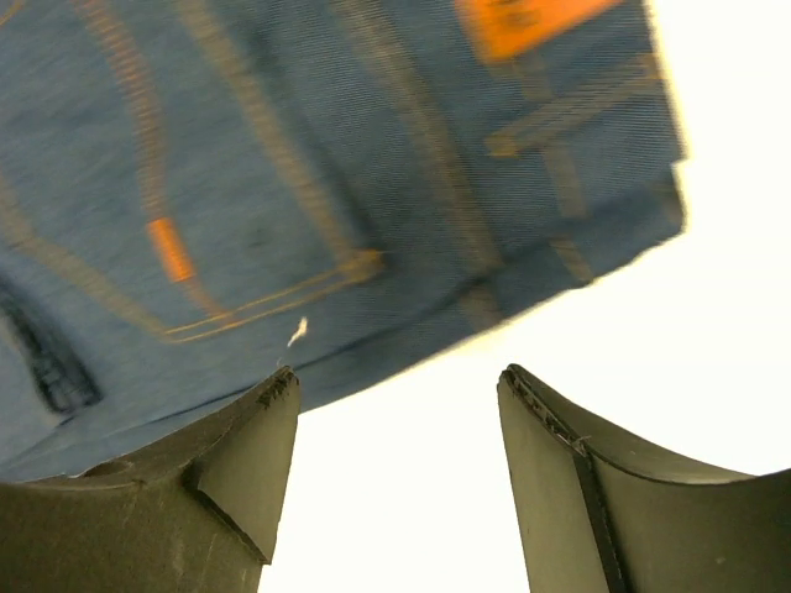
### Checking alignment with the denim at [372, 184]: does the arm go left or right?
Left

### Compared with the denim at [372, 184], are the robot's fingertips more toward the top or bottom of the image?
Bottom

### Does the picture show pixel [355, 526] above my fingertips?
No

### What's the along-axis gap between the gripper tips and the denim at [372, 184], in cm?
About 7.9 cm

